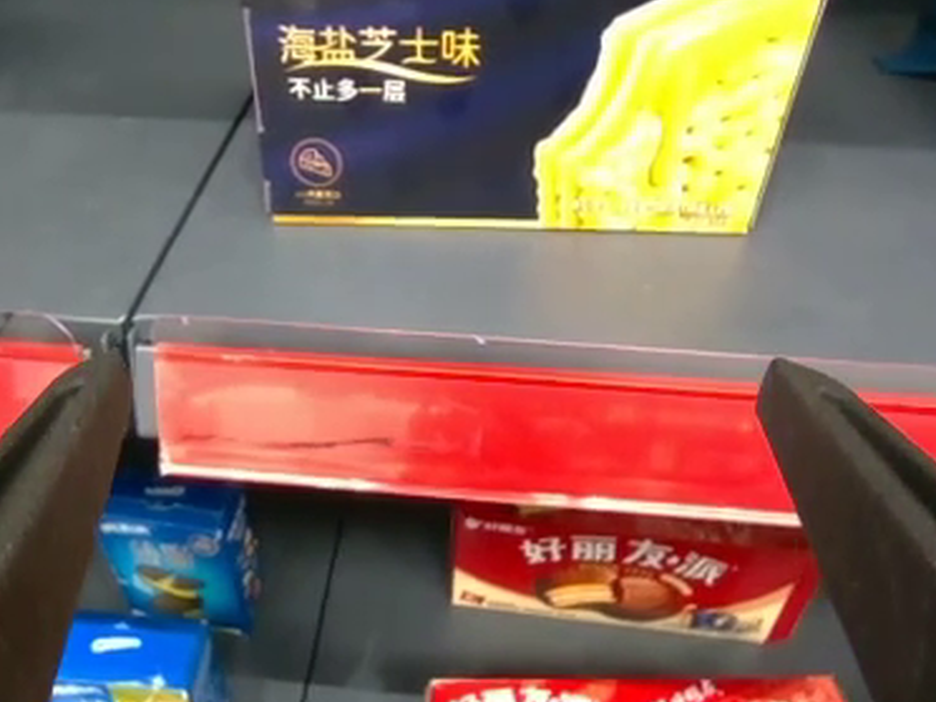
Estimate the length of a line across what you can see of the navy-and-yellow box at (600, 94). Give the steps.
True span ≈ 18.5 cm
Endpoints: (257, 94), (791, 94)
Span in the image = 791 − 257 = 534 px
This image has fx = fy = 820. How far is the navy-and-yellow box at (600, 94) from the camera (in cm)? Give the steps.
Depth = focal length × true span ÷ span in the image = 820 × 18.5 ÷ 534 = 28.4 cm
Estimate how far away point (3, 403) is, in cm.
26.5
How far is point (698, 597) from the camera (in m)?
0.618
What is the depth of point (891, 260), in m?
0.300
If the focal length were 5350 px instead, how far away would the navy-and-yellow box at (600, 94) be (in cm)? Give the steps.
Depth = focal length × true span ÷ span in the image = 5350 × 18.5 ÷ 534 = 185.3 cm
